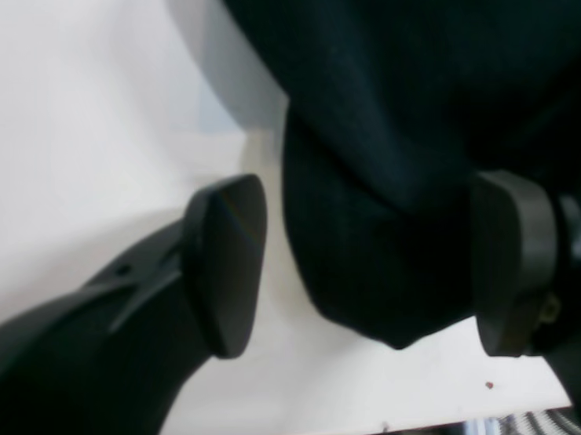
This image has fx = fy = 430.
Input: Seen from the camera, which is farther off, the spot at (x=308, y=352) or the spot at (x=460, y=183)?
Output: The spot at (x=308, y=352)
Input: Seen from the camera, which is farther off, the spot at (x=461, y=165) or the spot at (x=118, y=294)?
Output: The spot at (x=461, y=165)
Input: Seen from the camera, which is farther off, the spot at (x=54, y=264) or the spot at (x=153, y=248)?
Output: The spot at (x=54, y=264)
